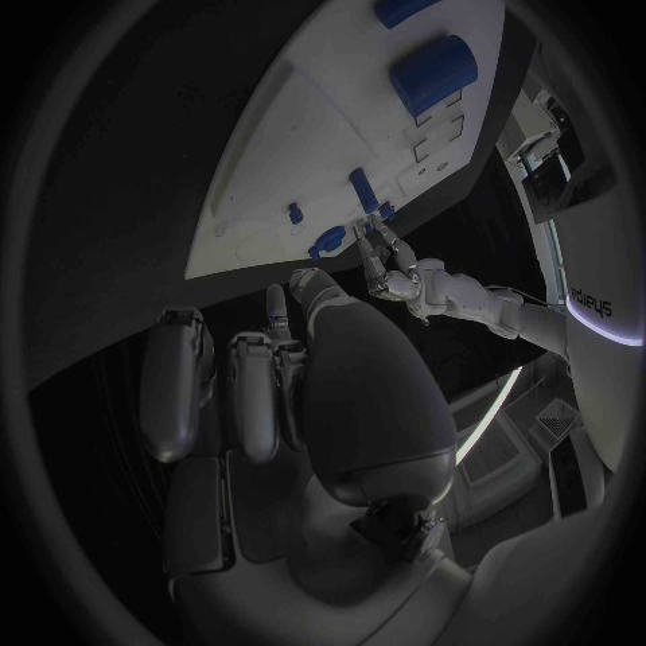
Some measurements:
Estimate the distance from the camera to the spot at pixel (273, 181). Round it. Write numbers in words. twelve centimetres
Estimate the distance from the camera to the spot at pixel (175, 300). Round it. Write numbers in words. twenty-two centimetres
Estimate the distance from the camera to the spot at pixel (271, 189). Round it. Write numbers in words. thirteen centimetres
Estimate the distance from the camera to the spot at pixel (267, 283). Round it. Write numbers in words. thirty-nine centimetres
Estimate the distance from the camera to the spot at pixel (450, 187). Round it. Write numbers in words. thirty-six centimetres
Estimate the distance from the camera to the spot at pixel (429, 189). Round it. Write numbers in words. thirty-two centimetres
